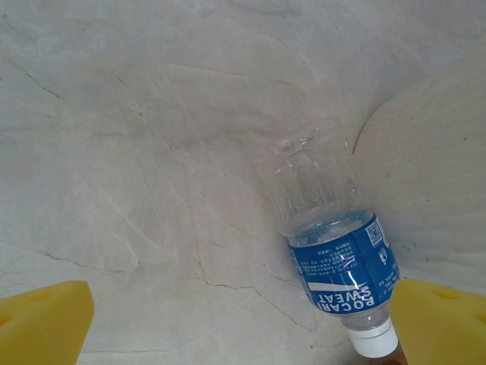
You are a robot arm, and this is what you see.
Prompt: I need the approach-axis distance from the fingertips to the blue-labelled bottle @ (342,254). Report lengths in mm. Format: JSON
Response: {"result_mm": 71}

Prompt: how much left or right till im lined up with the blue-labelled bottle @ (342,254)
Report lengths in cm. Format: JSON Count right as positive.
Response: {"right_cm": 6.0}

